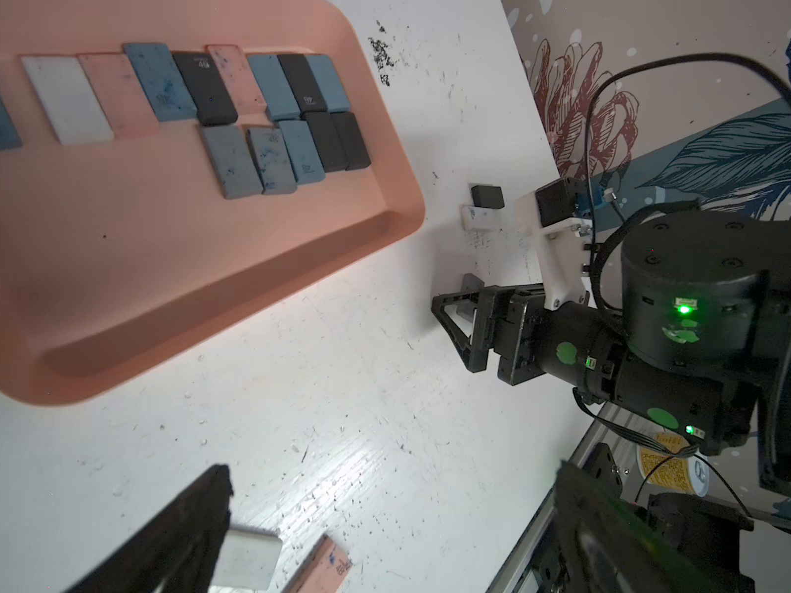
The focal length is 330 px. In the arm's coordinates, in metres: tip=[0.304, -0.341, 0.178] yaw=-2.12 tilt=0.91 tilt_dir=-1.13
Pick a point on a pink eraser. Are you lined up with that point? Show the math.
Pink eraser: at (232, 64)
Where the gripper would land if it went straight down: (251, 422)
Error right in the image ≈ -0.041 m
Error up in the image ≈ 0.234 m
Image right, in the arm's axes = (cos(yaw), sin(yaw)) = (cos(-2.12), sin(-2.12)) = (-0.522, -0.853)
Image up, in the arm's axes = (-sin(yaw), cos(yaw)) = (0.853, -0.522)
Move = error right * image right + error up * image up = -0.041 * (-0.522, -0.853) + 0.234 * (0.853, -0.522) = (0.221, -0.087) m
New position = tip + move = (0.304, -0.341) + (0.221, -0.087) = (0.525, -0.428) m
Distance to move = sqrt(0.221^2 + (-0.087)^2) = 0.238 m
Lined up (within 0.02 m)? 0.238 >= 0.02, so no
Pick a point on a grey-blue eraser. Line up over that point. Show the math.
Grey-blue eraser: at (298, 139)
Where the gripper would land if it went straight down: (251, 422)
Error right in the image ≈ 0.010 m
Error up in the image ≈ 0.197 m
Image right, in the arm's axes = (cos(yaw), sin(yaw)) = (cos(-2.12), sin(-2.12)) = (-0.522, -0.853)
Image up, in the arm's axes = (-sin(yaw), cos(yaw)) = (0.853, -0.522)
Move = error right * image right + error up * image up = 0.010 * (-0.522, -0.853) + 0.197 * (0.853, -0.522) = (0.163, -0.111) m
New position = tip + move = (0.304, -0.341) + (0.163, -0.111) = (0.467, -0.452) m
Distance to move = sqrt(0.163^2 + (-0.111)^2) = 0.197 m
Lined up already (within 0.02 m)? 0.197 >= 0.02, so no
